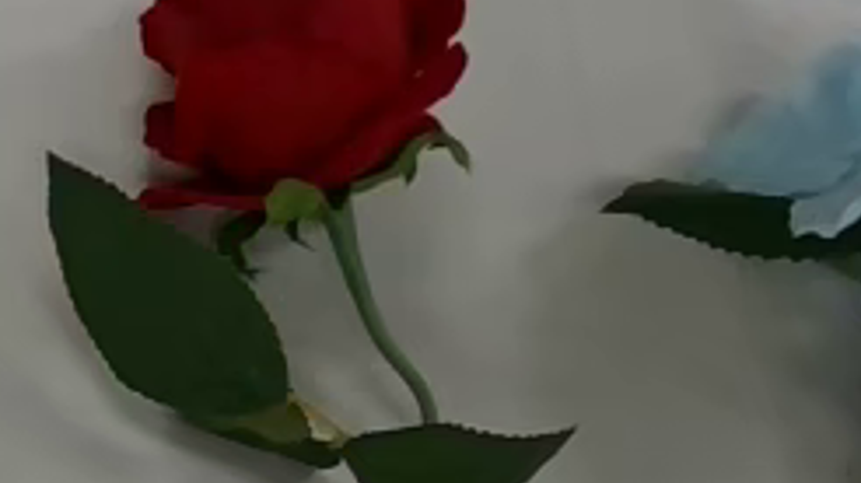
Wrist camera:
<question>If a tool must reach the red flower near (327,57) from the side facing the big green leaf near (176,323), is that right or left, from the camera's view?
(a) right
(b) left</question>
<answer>(b) left</answer>
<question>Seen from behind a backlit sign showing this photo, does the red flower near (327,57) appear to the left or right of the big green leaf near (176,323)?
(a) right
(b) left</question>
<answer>(b) left</answer>
